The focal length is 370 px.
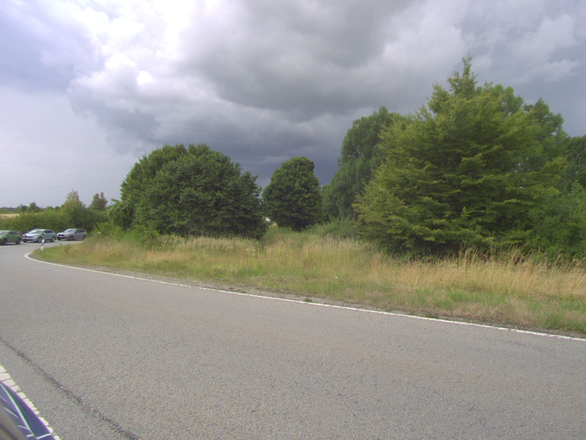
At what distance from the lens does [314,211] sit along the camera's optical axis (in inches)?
1939

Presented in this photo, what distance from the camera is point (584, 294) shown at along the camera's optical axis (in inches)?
260

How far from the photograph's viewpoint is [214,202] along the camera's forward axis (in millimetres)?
23964

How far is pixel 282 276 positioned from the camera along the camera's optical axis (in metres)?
10.8

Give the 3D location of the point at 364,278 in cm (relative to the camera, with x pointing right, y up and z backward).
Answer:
(195, -154, -997)

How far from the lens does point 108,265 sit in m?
15.7

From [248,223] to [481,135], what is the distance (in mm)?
17232

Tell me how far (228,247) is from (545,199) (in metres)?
13.8

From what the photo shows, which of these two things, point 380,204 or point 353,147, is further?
point 353,147

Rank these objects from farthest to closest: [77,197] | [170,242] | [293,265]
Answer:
1. [77,197]
2. [170,242]
3. [293,265]

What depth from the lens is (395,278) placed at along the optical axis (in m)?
8.71

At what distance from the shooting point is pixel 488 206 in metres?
12.1

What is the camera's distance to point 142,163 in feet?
114

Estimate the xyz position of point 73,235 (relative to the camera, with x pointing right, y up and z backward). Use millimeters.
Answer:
(-31541, -2234, -54745)

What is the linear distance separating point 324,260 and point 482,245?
550 centimetres

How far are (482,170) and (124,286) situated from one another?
11.1m

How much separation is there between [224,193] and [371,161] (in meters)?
9.90

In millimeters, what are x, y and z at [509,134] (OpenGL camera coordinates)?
(6607, 2538, -11028)

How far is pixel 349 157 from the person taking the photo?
88.0ft

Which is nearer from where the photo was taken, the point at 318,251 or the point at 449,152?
the point at 449,152

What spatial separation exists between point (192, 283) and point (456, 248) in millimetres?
8539

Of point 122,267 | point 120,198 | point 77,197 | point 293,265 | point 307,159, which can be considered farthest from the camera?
point 77,197

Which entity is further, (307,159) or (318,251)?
(307,159)
